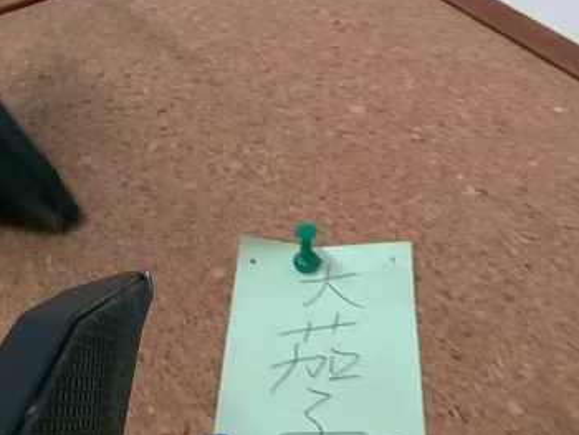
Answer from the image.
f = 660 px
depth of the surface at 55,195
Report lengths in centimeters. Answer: The surface at 55,195 sits about 19.2 centimeters away.
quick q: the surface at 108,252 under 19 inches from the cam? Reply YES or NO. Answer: YES
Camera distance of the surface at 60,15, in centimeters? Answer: 27.9 centimeters, roughly.
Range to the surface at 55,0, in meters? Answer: Estimated at 0.288 meters.
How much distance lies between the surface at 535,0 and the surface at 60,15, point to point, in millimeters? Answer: Around 212 millimeters, point to point.
